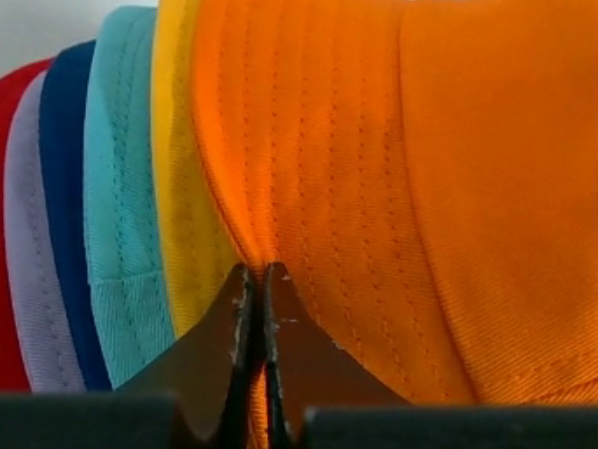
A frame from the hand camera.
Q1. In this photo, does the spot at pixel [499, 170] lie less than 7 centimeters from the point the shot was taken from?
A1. no

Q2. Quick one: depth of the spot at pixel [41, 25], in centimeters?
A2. 28.3 centimeters

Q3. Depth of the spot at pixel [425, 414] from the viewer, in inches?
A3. 1.3 inches

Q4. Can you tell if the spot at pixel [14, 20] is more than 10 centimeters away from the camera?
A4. yes

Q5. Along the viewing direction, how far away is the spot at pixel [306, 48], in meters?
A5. 0.162 meters

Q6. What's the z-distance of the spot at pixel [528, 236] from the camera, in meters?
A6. 0.145 meters

